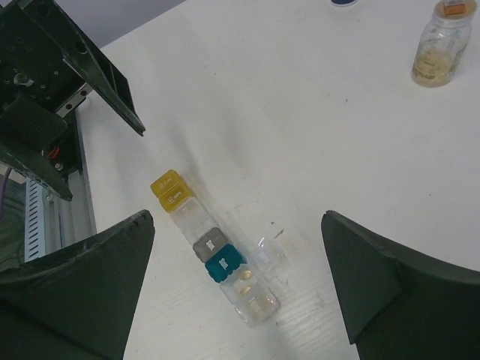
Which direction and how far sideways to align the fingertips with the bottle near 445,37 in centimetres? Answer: right: 23.5 cm
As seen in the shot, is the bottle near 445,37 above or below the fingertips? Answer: above
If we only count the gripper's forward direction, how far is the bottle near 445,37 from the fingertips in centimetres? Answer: ~25.8 cm
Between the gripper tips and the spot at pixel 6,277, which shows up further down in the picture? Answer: the spot at pixel 6,277
